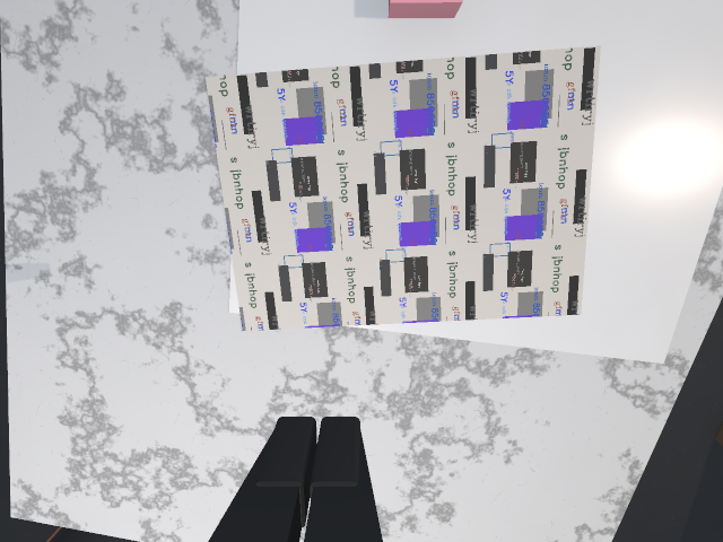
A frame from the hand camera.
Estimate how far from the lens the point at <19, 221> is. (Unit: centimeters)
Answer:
33.6 cm
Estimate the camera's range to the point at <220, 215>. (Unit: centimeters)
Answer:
32.9 cm
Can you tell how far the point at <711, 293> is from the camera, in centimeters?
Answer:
33.2 cm
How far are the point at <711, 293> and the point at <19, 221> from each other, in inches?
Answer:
23.3 in
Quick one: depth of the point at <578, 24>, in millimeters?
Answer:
286 mm
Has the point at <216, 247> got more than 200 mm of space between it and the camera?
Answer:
Yes
